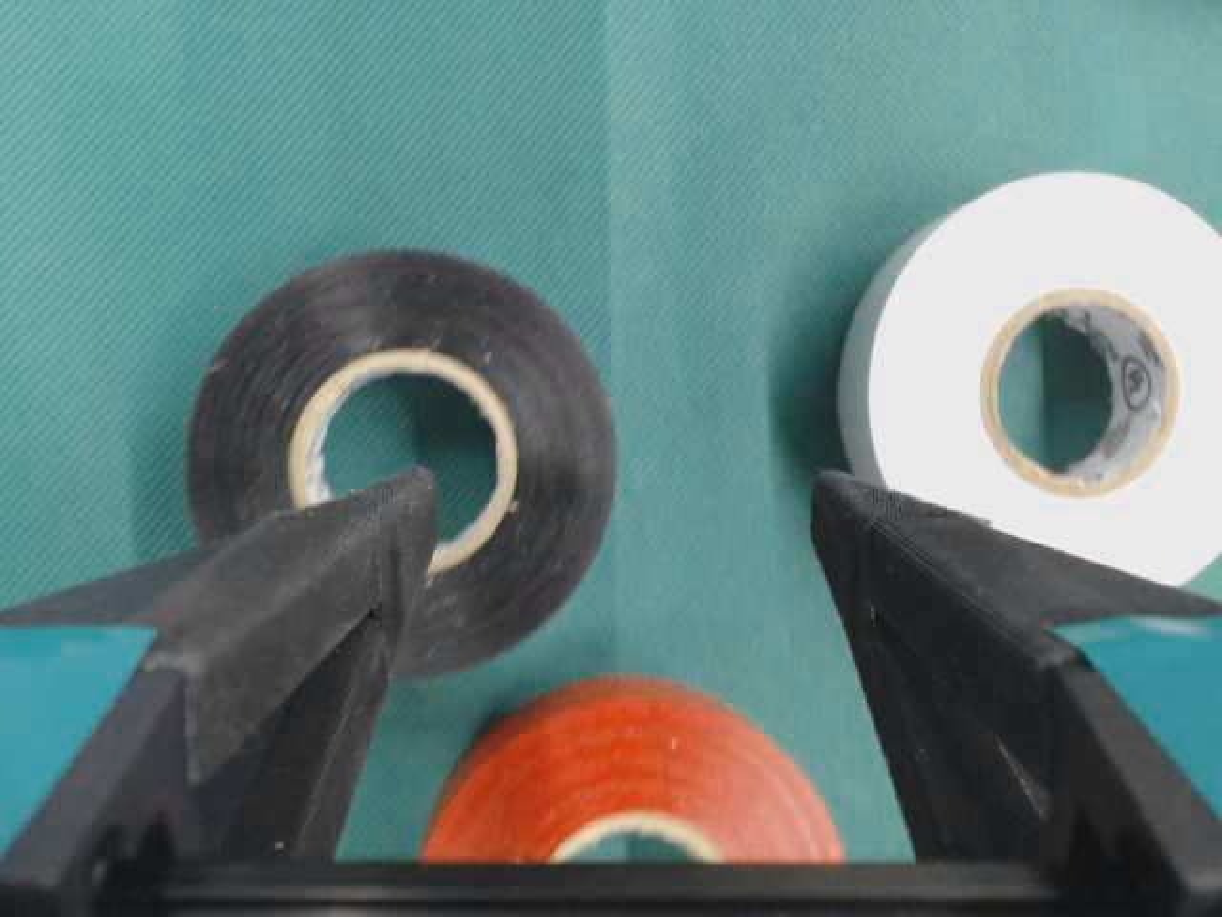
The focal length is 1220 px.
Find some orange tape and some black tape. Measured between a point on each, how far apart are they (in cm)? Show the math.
Orange tape: pixel (638, 774), depth ≈ 20.1 cm
Black tape: pixel (554, 402), depth ≈ 20.0 cm
Offset across the image ≈ 6.3 cm
Depth offset = 20.1 − 20.0 = 0.1 cm
Total distance = √(offset across the image² + depth offset²) = √(6.3² + 0.1²) = 6.3 cm
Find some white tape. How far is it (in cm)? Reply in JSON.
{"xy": [934, 362], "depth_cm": 20.7}
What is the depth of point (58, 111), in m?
0.209
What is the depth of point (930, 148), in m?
0.227
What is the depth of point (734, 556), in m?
0.223
